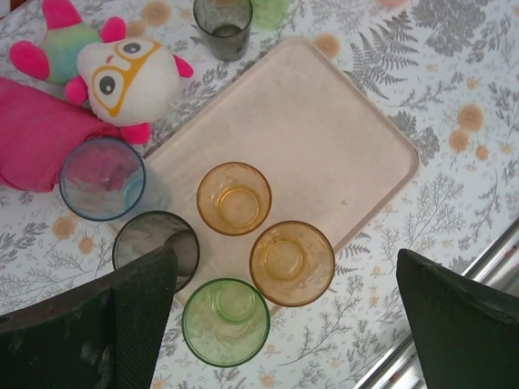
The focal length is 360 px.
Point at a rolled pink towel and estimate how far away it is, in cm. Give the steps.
Position in the image: (35, 129)
Opposite edges: (28, 190), (60, 100)
Size in the image = √((60 - 28)² + (190 - 100)²) = 96 px
True size ≈ 11.9 cm
Distance = focal length × true size / size in the image = 360 × 11.9 / 96 = 44.6 cm
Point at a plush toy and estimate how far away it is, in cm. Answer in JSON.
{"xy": [122, 79], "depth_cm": 41.6}
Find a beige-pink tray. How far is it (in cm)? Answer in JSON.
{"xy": [304, 129], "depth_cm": 50.4}
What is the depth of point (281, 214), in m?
0.489
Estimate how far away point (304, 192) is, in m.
0.494
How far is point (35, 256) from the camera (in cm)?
46.8
